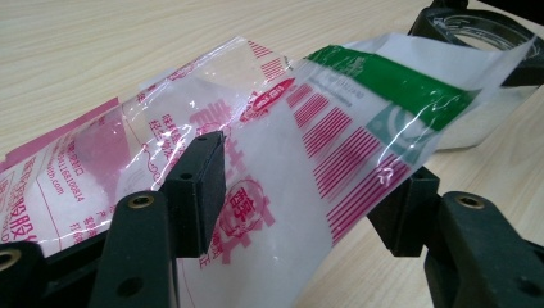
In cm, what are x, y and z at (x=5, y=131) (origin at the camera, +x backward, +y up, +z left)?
(-19.2, 1.6, 18.5)

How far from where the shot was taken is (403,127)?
0.077 meters

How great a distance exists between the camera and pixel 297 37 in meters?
0.316

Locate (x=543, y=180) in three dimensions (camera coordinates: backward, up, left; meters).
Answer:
(-0.215, -0.020, -0.211)

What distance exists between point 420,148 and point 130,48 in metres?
0.284

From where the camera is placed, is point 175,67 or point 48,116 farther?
point 175,67

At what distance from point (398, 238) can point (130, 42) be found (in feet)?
0.975

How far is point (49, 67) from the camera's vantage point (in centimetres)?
23.9

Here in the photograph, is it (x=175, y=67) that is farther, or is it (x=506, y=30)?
(x=175, y=67)

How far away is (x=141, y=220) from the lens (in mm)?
65

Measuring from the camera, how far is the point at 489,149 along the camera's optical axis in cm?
23.1

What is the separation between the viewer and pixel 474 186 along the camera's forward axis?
20.4cm

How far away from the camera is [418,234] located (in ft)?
0.249

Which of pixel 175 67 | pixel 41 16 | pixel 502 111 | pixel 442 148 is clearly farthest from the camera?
pixel 41 16

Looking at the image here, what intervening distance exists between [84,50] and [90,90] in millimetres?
63

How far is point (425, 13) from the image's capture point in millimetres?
189

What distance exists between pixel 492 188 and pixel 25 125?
1.126 ft
